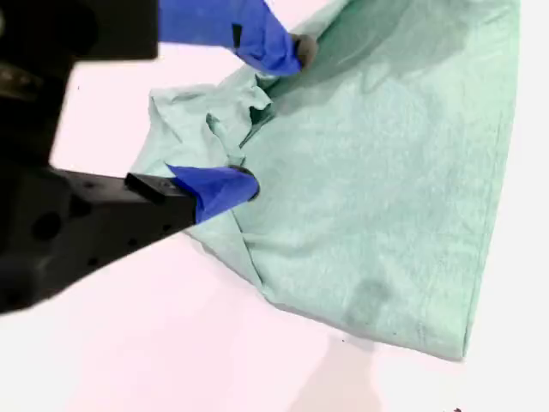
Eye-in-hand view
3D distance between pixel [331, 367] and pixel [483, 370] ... 2.5 inches.
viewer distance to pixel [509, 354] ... 5.5 inches.
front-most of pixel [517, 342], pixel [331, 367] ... Pixel [517, 342].
